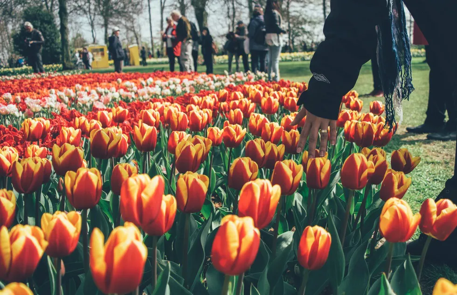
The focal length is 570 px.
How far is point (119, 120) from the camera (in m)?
3.038
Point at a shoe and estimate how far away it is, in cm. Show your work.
Position in the image: (425, 129)
Edges: (406, 129), (443, 128)
Span in the image = sqrt((443 - 406)^2 + (129 - 128)^2) = 37 px
Actual span ≈ 27.0 cm
Depth = focal length * actual span / span in the image = 570 * 27.0 / 37 = 415.9 cm
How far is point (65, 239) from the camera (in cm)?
207.1
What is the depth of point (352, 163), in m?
2.307
